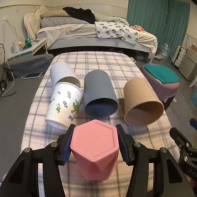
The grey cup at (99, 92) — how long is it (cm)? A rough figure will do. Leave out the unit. 11
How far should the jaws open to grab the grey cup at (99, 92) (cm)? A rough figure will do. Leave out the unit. 6
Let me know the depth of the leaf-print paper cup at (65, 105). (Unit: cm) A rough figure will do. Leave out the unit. 16
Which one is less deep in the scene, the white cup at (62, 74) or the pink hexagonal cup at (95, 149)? pink hexagonal cup
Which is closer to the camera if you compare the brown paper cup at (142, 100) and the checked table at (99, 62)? brown paper cup
